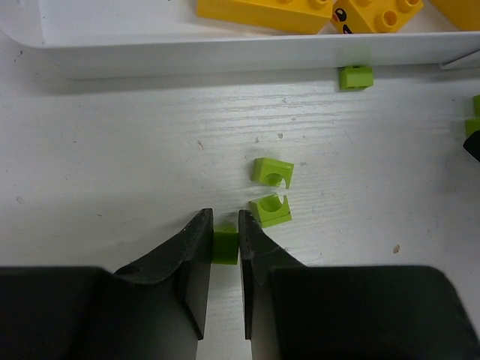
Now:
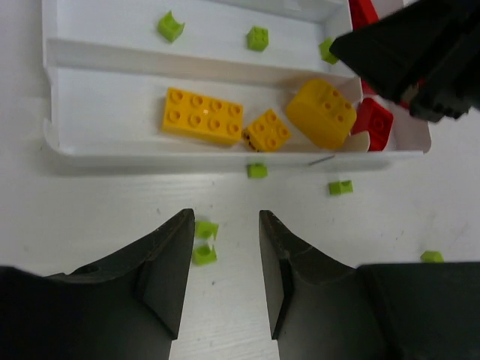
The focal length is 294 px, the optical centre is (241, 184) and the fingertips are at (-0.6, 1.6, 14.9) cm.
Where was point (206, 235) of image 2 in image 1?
[274, 180]
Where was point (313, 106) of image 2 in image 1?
out of view
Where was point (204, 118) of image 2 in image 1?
out of view
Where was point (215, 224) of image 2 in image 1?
[288, 164]
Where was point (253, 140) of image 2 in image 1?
[353, 20]
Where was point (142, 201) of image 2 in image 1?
[173, 129]
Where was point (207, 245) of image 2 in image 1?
[275, 195]
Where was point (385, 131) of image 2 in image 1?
out of view
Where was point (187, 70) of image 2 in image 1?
out of view
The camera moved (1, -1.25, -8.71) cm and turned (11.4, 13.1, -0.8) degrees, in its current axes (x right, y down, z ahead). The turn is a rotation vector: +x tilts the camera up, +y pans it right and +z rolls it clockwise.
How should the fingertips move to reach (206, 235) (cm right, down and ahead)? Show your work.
In image 1: (274, 180)
Lens distortion: small
Without the rotation = (274, 180) rotated by (-11.4, -13.1, 0.8) degrees = (206, 239)
Parallax in y = 239 - 235 = 4 px, too small to triangulate
Depth by eye ~ 23.4 cm
Right of the camera = (x - centre x) * depth / focal length = (206 - 241) * 23.4 / 294 = -2.8 cm
Down from the camera = (y - centre y) * depth / focal length = (235 - 184) * 23.4 / 294 = 4.1 cm
From the fingertips = (right, down, depth) - fingertips = (-2.8, 4.1, 23.4) - (-0.6, 1.6, 14.9) = (-2.2, 2.5, 8.5) cm
Would the fingertips close on that exact spot? no
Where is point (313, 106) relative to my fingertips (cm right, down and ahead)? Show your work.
In image 1: out of view, so can't triangulate
Depth by eye ~ 25.4 cm
Right of the camera = (x - centre x) * depth / focal length = (313 - 241) * 25.4 / 294 = 6.2 cm
Down from the camera = (y - centre y) * depth / focal length = (106 - 184) * 25.4 / 294 = -6.7 cm
From the fingertips = (right, down, depth) - fingertips = (6.2, -6.7, 25.4) - (-0.6, 1.6, 14.9) = (6.8, -8.3, 10.5) cm
Would the fingertips close on that exact spot? no
